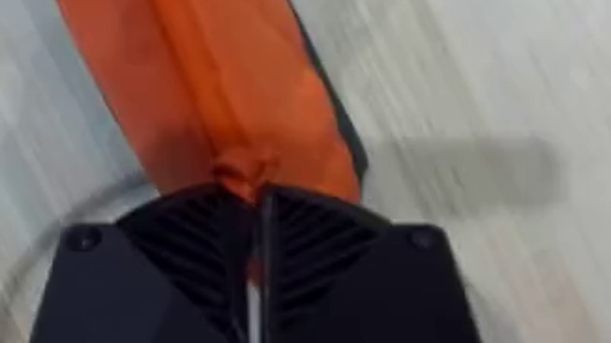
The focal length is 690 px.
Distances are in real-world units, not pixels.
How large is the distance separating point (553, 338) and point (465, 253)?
55 millimetres

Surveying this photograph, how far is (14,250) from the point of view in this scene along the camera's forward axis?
305 mm

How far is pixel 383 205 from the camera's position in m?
0.312

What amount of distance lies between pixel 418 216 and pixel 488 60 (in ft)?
0.247

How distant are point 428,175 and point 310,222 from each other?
153mm

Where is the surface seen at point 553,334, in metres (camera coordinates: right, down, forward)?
(0.110, 0.073, 0.321)

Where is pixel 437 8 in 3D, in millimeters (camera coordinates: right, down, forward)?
(58, -72, 304)

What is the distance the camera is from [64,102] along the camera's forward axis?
29.9 cm

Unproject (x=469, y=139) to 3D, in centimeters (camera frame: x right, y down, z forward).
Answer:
(7.2, -1.4, 31.0)

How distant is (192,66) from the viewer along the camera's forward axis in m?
0.199

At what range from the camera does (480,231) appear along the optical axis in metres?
0.315

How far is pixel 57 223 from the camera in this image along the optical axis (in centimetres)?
30.5

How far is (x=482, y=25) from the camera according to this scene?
30.5 cm

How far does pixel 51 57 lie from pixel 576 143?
9.29 inches

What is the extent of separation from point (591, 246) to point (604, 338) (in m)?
0.042

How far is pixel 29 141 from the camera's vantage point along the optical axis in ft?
0.985

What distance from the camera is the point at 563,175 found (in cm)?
31.4
